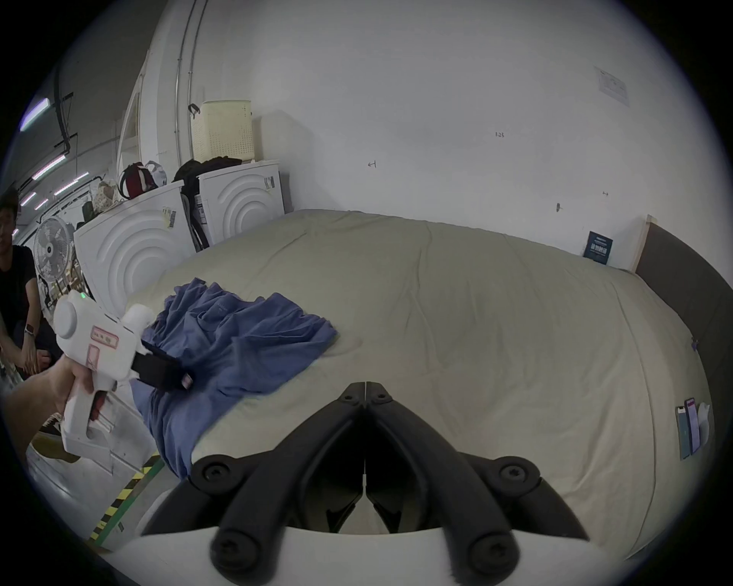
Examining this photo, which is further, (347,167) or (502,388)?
(347,167)

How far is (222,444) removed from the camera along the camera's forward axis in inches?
7.18

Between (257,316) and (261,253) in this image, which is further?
(261,253)

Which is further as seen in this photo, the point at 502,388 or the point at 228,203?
the point at 228,203

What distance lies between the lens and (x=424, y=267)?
20.83 inches

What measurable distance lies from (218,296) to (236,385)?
259 mm

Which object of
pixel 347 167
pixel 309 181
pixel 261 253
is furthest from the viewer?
pixel 309 181

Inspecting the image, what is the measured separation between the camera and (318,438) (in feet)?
0.21

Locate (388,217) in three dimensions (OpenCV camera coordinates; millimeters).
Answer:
(100, -362, 986)

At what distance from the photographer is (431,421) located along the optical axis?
21.8 cm

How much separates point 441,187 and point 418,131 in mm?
306

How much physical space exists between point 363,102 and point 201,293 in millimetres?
1154

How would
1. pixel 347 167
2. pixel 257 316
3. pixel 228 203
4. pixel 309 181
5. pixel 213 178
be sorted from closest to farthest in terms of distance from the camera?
1. pixel 257 316
2. pixel 213 178
3. pixel 228 203
4. pixel 347 167
5. pixel 309 181

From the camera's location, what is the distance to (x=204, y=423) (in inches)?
7.86

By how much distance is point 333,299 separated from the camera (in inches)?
16.91

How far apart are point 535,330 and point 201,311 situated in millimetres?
670

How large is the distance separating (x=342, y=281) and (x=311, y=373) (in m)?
0.24

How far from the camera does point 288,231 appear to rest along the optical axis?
2.715 feet

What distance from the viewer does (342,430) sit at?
0.234 feet

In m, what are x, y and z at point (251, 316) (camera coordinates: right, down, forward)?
(-0.206, 0.042, 0.352)

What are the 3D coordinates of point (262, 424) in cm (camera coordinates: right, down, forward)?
(-12.8, 16.0, 21.4)

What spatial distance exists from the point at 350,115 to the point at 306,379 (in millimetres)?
1259

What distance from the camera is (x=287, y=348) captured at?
1.013 feet
